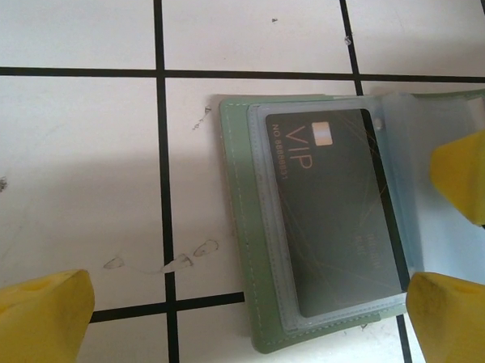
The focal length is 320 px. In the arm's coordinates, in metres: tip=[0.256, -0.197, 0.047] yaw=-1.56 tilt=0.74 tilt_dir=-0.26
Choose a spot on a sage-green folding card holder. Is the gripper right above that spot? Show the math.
Sage-green folding card holder: at (305, 293)
Where the gripper would land: (226, 277)
Offset right in the image ≈ 0.032 m
Offset up in the image ≈ -0.007 m
Image right, in the arm's axes = (cos(yaw), sin(yaw)) = (cos(-1.56), sin(-1.56)) = (0.011, -1.000)
Image up, in the arm's axes = (-sin(yaw), cos(yaw)) = (1.000, 0.011)
Move = offset right × image right + offset up × image up = 0.032 × (0.011, -1.000) + (-0.007) × (1.000, 0.011) = (-0.007, -0.032) m
New position = tip + move = (0.256, -0.197) + (-0.007, -0.032) = (0.249, -0.229) m
Distance to move = √((-0.007)² + (-0.032)²) = 0.033 m
Lined up (within 0.02 m)? 0.033 ≥ 0.02, so no
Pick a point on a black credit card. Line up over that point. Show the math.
Black credit card: at (330, 191)
Where the gripper would land: (226, 277)
Offset right in the image ≈ 0.045 m
Offset up in the image ≈ 0.036 m
Image right, in the arm's axes = (cos(yaw), sin(yaw)) = (cos(-1.56), sin(-1.56)) = (0.011, -1.000)
Image up, in the arm's axes = (-sin(yaw), cos(yaw)) = (1.000, 0.011)
Move = offset right × image right + offset up × image up = 0.045 × (0.011, -1.000) + 0.036 × (1.000, 0.011) = (0.036, -0.045) m
New position = tip + move = (0.256, -0.197) + (0.036, -0.045) = (0.292, -0.242) m
Distance to move = √(0.036² + (-0.045)²) = 0.058 m
Already lined up (within 0.02 m)? 0.058 ≥ 0.02, so no
